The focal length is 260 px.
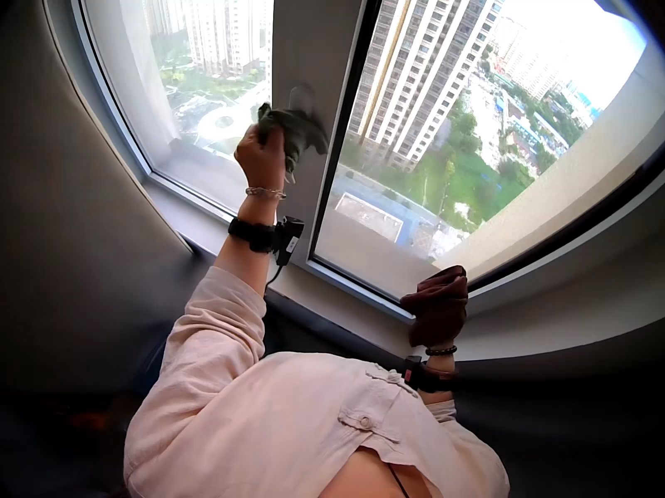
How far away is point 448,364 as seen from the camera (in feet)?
1.197

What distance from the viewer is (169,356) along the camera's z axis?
0.779ft

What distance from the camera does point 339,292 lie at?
2.713 ft

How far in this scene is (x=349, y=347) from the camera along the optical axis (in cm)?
107.1

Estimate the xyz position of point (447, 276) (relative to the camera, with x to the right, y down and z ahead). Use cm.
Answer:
(20.8, 4.7, 42.7)

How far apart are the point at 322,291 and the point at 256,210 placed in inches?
22.06

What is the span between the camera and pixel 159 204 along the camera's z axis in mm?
844

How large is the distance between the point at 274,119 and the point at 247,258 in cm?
18.3

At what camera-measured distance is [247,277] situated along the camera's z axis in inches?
12.27

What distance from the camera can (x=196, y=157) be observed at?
98.6 centimetres

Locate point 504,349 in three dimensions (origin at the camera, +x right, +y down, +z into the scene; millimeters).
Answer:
(439, 245, 498)

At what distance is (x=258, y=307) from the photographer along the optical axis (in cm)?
32.0

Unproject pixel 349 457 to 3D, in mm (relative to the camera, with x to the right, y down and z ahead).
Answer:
(17, 180, 166)

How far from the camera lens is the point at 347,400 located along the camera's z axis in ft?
0.738
